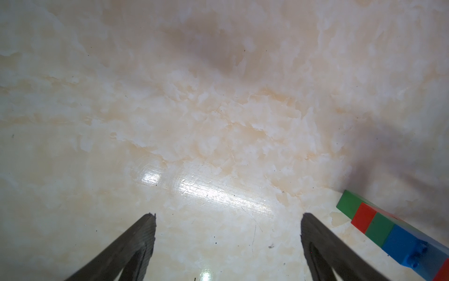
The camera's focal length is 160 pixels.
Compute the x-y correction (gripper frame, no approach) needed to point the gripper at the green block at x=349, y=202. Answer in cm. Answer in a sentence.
Aligning the claw with the green block at x=349, y=202 in gripper coordinates takes 18.8cm to the right and 10.2cm down.

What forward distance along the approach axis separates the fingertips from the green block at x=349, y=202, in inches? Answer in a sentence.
The along-axis distance from the fingertips to the green block at x=349, y=202 works out to 4.2in.

